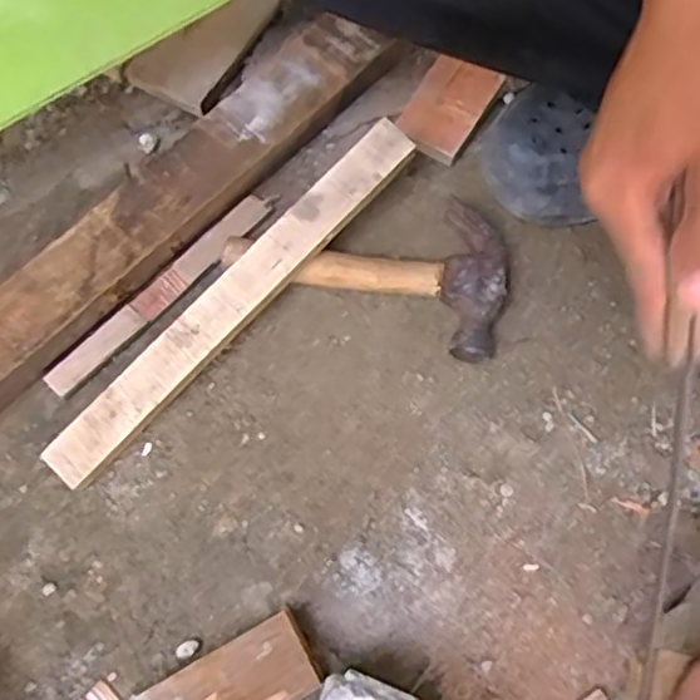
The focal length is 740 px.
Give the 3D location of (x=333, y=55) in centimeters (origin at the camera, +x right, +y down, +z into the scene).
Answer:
(-1.4, -24.4, 61.3)

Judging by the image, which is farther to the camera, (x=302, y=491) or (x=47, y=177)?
(x=47, y=177)

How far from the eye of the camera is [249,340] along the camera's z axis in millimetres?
574

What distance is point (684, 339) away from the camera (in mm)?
323

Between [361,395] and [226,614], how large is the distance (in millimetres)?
181

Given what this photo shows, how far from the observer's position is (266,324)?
577 mm

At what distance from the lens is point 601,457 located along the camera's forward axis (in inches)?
21.20

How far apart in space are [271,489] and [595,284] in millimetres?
297

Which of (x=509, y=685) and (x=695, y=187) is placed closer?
(x=695, y=187)

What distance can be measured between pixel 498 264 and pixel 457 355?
76mm

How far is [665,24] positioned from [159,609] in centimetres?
45.4

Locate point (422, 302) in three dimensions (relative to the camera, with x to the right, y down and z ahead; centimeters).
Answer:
(5.7, -3.7, 58.1)

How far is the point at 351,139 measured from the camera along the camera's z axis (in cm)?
63.6

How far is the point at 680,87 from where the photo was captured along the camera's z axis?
0.925 ft

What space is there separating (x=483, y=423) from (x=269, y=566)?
0.613ft

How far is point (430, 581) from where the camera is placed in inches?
20.01

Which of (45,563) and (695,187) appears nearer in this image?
(695,187)

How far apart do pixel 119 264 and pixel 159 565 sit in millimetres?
221

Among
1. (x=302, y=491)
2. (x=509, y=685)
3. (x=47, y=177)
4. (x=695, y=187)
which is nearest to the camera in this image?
(x=695, y=187)

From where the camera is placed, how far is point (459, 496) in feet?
1.747

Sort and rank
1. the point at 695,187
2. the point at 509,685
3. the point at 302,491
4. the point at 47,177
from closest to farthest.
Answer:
the point at 695,187
the point at 509,685
the point at 302,491
the point at 47,177

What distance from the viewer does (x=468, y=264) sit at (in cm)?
56.0

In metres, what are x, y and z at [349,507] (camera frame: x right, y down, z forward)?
(0.000, 0.113, 0.528)
